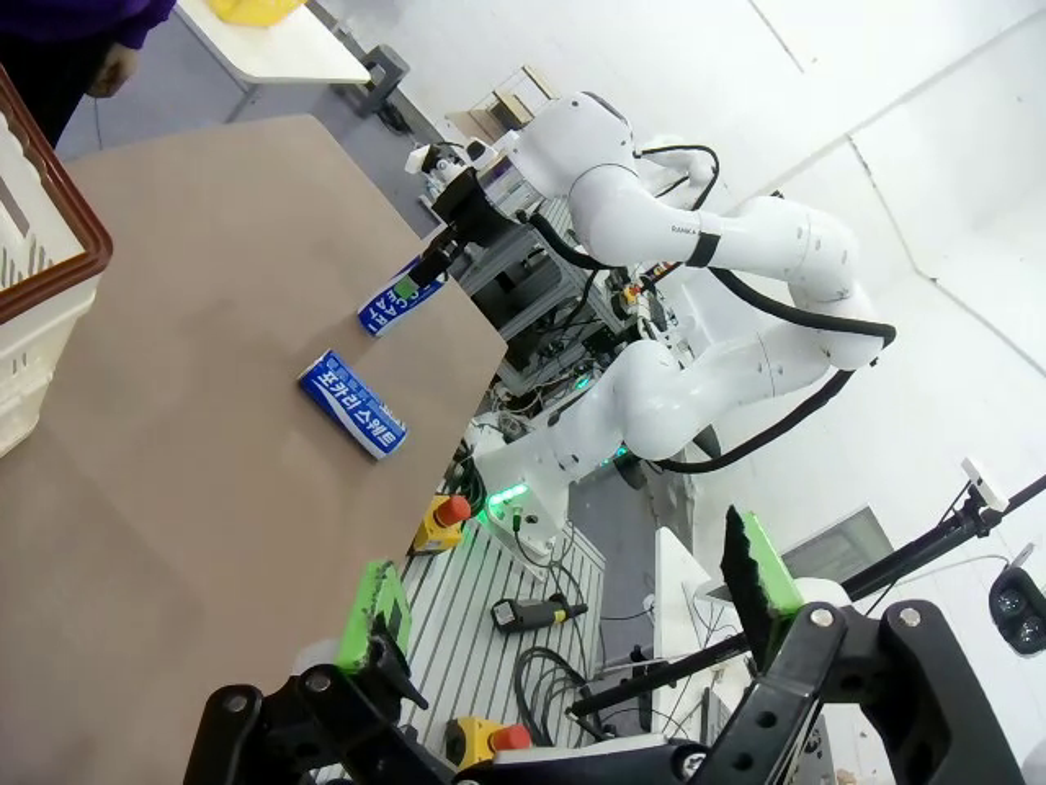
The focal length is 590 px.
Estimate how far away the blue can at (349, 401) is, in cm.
65.4
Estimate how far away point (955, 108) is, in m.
3.11
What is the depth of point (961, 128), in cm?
316.9
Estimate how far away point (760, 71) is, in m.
3.34
